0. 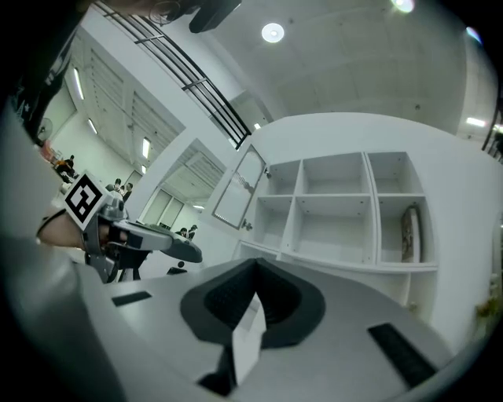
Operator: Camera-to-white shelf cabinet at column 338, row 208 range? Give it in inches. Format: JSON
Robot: {"value_in": 23.7}
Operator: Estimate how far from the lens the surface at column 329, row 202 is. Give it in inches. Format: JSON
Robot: {"value_in": 23.2}
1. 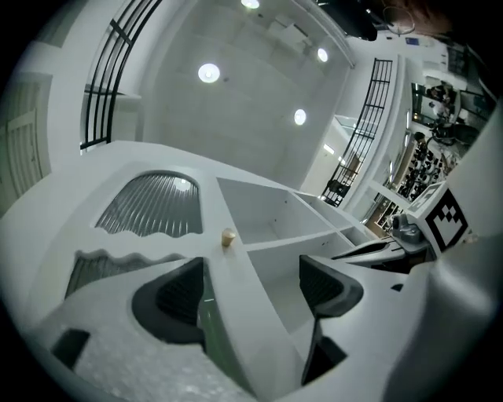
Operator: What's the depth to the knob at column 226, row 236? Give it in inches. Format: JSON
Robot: {"value_in": 6.4}
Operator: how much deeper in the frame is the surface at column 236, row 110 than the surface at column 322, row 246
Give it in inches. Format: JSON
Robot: {"value_in": 129.4}
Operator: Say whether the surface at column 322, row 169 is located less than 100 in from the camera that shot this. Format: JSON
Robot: {"value": false}
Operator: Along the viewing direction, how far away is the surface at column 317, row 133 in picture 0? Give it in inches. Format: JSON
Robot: {"value_in": 50.1}
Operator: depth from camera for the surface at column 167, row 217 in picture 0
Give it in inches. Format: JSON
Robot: {"value_in": 232.3}
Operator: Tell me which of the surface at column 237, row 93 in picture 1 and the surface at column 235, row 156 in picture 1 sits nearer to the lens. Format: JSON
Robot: {"value": "surface at column 237, row 93 in picture 1"}
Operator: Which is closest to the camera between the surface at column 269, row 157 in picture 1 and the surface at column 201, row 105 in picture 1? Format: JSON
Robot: {"value": "surface at column 201, row 105 in picture 1"}
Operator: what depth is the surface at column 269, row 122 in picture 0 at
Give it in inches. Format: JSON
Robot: {"value_in": 145.3}
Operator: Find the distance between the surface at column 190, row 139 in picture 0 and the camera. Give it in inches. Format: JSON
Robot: {"value_in": 60.0}
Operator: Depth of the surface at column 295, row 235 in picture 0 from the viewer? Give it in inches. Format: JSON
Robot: {"value_in": 26.6}
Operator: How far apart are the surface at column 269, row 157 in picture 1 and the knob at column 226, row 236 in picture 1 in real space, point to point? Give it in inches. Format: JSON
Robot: {"value_in": 220.1}
